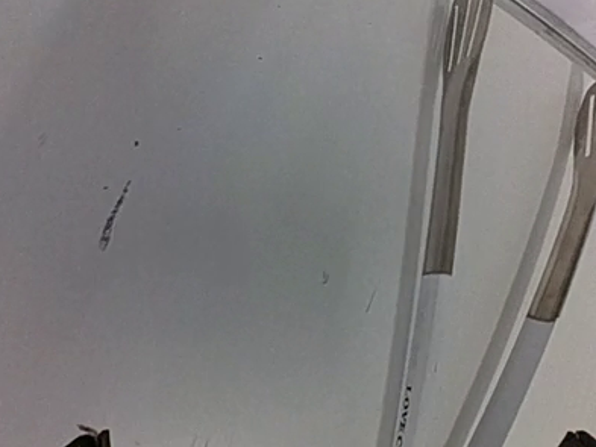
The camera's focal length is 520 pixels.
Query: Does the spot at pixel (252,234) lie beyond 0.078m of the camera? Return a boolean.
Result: true
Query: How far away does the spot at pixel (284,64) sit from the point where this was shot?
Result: 0.208m
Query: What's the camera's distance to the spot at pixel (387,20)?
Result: 0.228m
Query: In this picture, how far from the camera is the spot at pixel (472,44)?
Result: 0.235m
